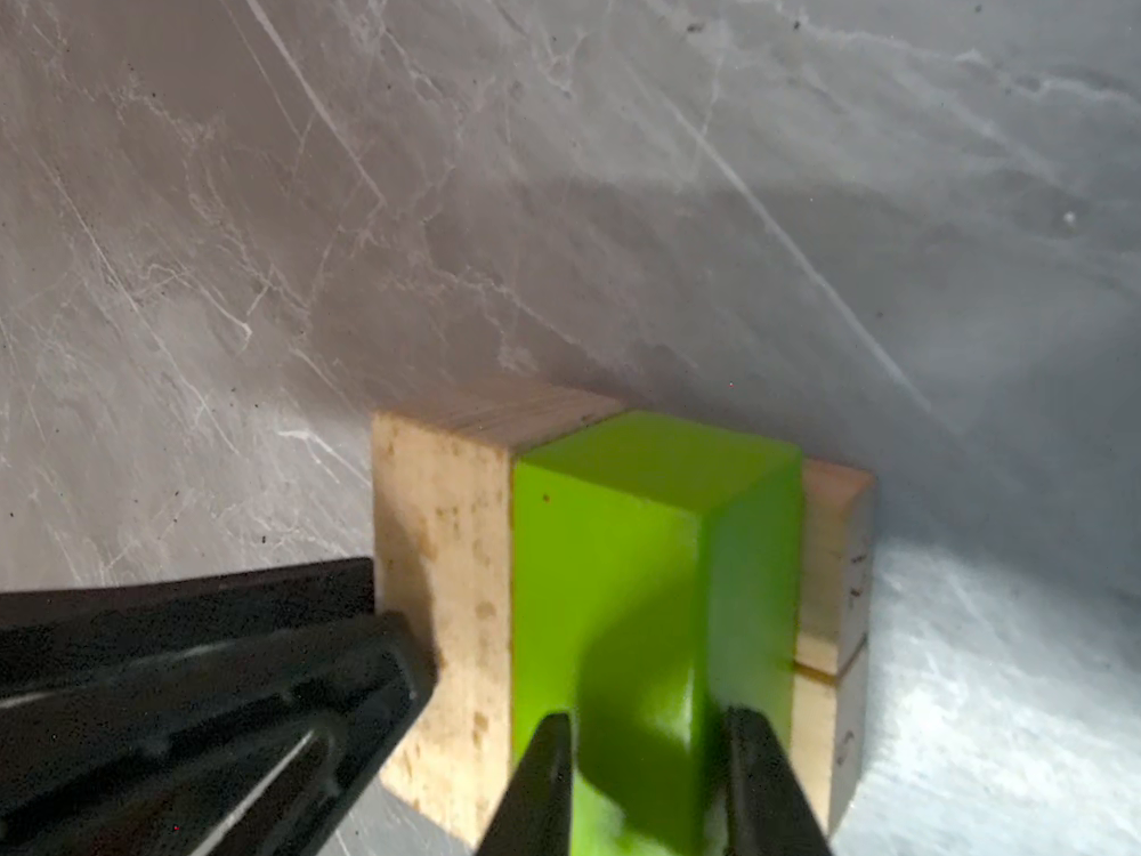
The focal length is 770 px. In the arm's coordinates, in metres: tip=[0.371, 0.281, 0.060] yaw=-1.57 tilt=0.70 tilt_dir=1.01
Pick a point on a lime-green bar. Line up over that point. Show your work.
Lime-green bar: pixel (655, 502)
Going straight down, the gripper lands at: (642, 751)
Error right in the picture ≈ 0.002 m
Error up in the picture ≈ 0.030 m
Picture right, in the arm's axes = (cos(yaw), sin(yaw)) = (cos(-1.57), sin(-1.57)) = (0.001, -1.000)
Picture up, in the arm's axes = (-sin(yaw), cos(yaw)) = (1.000, 0.001)
Move = error right × picture right + error up × picture up = 0.002 × (0.001, -1.000) + 0.030 × (1.000, 0.001) = (0.030, -0.002) m
Goal = tip + move = (0.371, 0.281) + (0.030, -0.002) = (0.401, 0.279) m
Distance to move = √(0.030² + (-0.002)²) = 0.030 m
Lined up before moving (within 0.02 m)? 0.030 ≥ 0.02, so no
